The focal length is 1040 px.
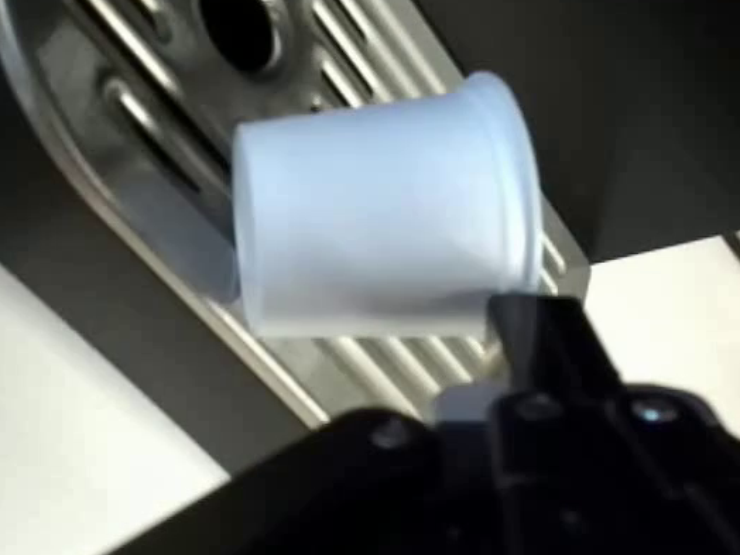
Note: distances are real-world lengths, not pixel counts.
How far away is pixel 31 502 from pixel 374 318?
0.080 m

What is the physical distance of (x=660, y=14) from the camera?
25.5 centimetres

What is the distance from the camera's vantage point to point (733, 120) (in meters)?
0.273

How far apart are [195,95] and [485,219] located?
0.064m

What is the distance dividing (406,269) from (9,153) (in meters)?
0.072

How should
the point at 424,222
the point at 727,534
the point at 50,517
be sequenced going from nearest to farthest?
the point at 727,534, the point at 424,222, the point at 50,517

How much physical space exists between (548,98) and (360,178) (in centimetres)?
12.9

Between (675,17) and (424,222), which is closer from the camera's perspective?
(424,222)

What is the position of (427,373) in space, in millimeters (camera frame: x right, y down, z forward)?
(13, 22, 239)

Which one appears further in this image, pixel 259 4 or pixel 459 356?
pixel 459 356

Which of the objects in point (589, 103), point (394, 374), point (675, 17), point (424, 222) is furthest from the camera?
point (589, 103)

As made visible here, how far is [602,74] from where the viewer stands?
0.902 feet

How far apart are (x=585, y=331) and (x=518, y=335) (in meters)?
0.010

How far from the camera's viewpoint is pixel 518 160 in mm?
174

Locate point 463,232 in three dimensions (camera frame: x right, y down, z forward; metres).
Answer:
(0.015, -0.007, 0.170)

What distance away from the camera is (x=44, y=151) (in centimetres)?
17.4

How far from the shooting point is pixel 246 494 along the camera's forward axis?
0.357 ft

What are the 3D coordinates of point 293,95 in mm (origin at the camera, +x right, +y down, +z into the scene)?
(-17, -39, 221)

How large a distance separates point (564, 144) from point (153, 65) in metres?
0.144

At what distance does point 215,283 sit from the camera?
0.192m

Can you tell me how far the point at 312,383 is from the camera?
0.687 ft

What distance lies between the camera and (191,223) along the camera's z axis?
191 mm

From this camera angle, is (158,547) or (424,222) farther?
(424,222)
